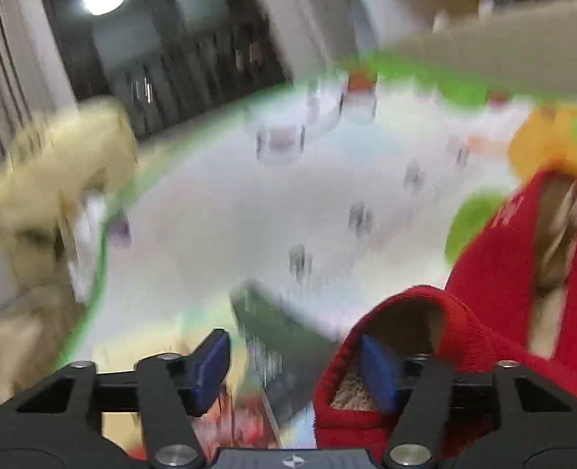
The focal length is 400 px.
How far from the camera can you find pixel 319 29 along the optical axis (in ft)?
8.074

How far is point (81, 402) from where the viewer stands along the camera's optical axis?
2.72 inches

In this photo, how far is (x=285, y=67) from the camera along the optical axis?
2.532 meters

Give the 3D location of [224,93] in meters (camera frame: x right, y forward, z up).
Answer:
(-0.421, 2.491, 0.934)

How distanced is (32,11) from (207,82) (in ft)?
4.194

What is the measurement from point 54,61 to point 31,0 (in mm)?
464

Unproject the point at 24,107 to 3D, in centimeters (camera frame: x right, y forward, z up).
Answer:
(-153.8, 185.3, 74.7)

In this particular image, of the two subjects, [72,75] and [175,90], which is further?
[175,90]

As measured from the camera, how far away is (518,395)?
76 millimetres

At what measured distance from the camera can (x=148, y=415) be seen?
67 millimetres

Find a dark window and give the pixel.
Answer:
(161,40)

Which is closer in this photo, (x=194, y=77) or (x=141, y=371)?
(x=141, y=371)

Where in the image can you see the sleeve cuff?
[400, 338]

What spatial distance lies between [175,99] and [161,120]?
0.526 ft

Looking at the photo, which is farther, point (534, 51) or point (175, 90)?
point (175, 90)

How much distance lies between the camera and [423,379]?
0.083m

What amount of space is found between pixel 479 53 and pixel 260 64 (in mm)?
1691

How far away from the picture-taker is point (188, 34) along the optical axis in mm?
2300

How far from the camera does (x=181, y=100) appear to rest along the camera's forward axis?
240.0cm
